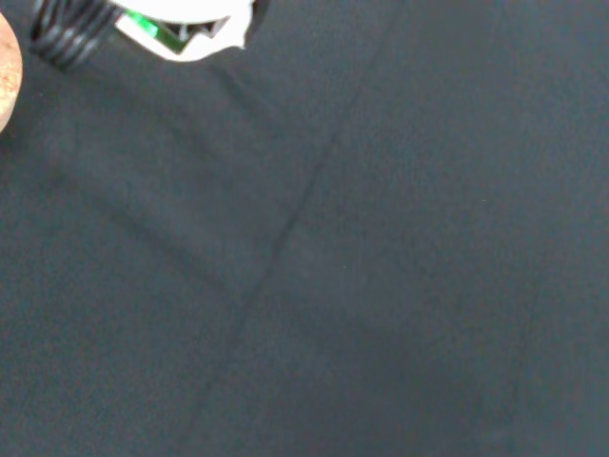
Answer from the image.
Out of the spot at 180,183 and the spot at 49,292, closest to the camera is the spot at 49,292.
The spot at 17,49 is at a depth of 10 inches.
Of the spot at 428,167 and the spot at 236,343, the shallower in depth is the spot at 236,343.
The distance from the camera to the spot at 502,413 comes out to 17 inches.
The depth of the spot at 13,192 is 11 inches.
The estimated distance from the spot at 180,183 to the spot at 13,192 is 3 inches.
